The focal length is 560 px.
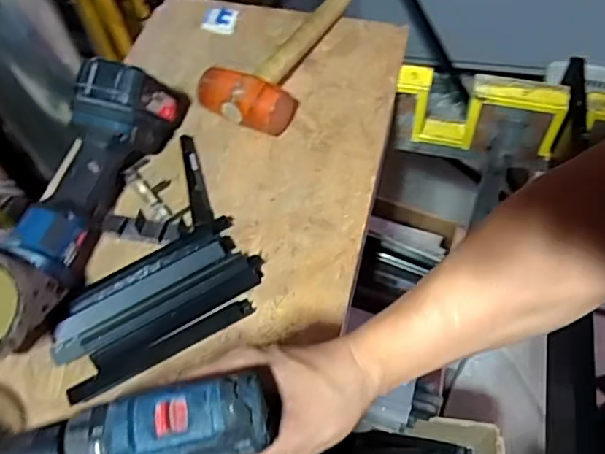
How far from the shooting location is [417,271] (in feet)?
3.492

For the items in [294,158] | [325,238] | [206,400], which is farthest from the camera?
[294,158]

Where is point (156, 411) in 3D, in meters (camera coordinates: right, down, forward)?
(-0.079, 0.101, 0.313)

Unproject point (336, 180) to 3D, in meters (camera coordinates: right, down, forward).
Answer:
(0.041, -0.055, 0.662)

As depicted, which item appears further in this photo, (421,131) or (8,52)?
(421,131)

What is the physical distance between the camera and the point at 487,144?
2.625 ft

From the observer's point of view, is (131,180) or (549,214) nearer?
(549,214)

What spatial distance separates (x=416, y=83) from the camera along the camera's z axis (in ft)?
2.472

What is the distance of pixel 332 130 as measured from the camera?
705 mm

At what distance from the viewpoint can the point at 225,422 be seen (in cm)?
30.5

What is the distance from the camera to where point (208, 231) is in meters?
0.617

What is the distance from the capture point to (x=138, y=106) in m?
0.618

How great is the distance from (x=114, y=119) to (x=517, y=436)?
1229mm

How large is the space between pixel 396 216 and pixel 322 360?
1.079 m

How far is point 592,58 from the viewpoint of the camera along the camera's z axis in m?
1.594

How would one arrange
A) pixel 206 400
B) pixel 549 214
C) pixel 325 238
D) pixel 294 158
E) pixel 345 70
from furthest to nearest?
1. pixel 345 70
2. pixel 294 158
3. pixel 325 238
4. pixel 549 214
5. pixel 206 400

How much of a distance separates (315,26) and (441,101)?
4.251ft

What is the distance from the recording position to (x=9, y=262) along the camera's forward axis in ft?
1.723

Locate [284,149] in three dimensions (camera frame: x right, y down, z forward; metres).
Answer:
(-0.021, -0.096, 0.696)

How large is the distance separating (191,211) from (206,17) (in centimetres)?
34.5

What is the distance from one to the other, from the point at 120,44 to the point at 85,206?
2.406 feet

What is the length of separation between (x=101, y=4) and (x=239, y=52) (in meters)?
0.480

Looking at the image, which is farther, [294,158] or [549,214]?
[294,158]
